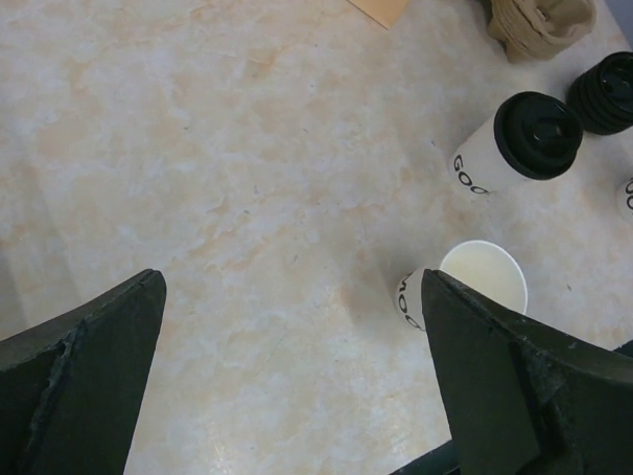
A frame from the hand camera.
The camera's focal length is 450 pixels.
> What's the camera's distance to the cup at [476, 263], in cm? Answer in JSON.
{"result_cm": 42.1}
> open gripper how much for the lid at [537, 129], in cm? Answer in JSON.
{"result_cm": 8.2}
